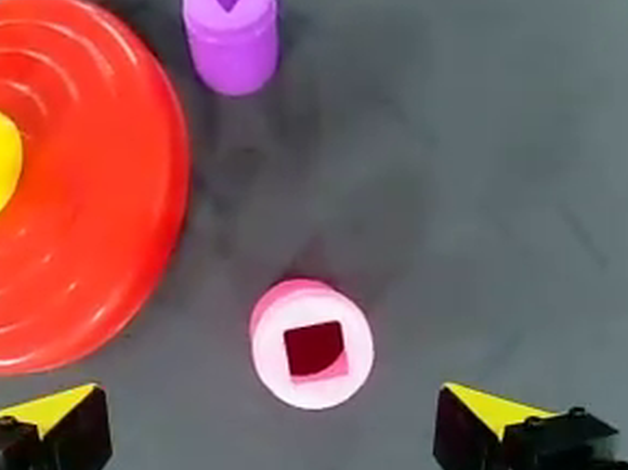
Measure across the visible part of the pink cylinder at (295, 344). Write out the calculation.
Physical size ≈ 3.4 cm
Edges: (252, 344), (371, 344)
Size in pixels = 371 - 252 = 119 px
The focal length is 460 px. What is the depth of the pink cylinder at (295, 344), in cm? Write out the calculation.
Depth = focal length * physical size / size in pixels = 460 * 3.4 / 119 = 13.1 cm
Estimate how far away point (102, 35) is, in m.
0.165
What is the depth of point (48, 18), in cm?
16.4
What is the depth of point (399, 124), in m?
0.190
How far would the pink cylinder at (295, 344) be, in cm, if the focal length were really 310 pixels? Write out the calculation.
Depth = focal length * physical size / size in pixels = 310 * 3.4 / 119 = 8.9 cm
